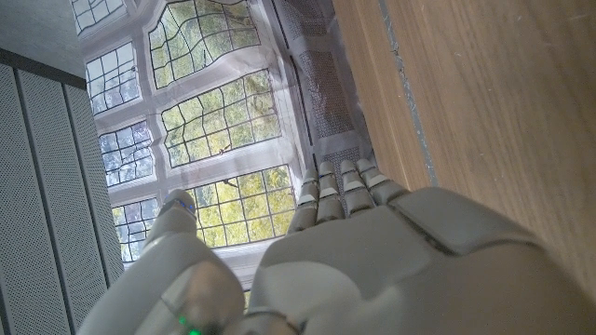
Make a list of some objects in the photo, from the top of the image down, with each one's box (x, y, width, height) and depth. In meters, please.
- grey perforated panel: [281, 0, 46, 39]; 0.547 m
- leaded glass window: [149, 0, 111, 88]; 0.551 m
- leaded glass window: [86, 43, 54, 71]; 0.660 m
- grey perforated panel: [300, 51, 54, 87]; 0.521 m
- leaded glass window: [162, 70, 118, 98]; 0.532 m
- grey perforated panel: [19, 71, 87, 257]; 1.143 m
- grey perforated panel: [65, 86, 58, 199]; 1.316 m
- leaded glass window: [99, 121, 55, 65]; 0.663 m
- grey perforated panel: [323, 147, 38, 64]; 0.532 m
- leaded glass window: [187, 166, 108, 82]; 0.538 m
- leaded glass window: [112, 198, 47, 65]; 0.642 m

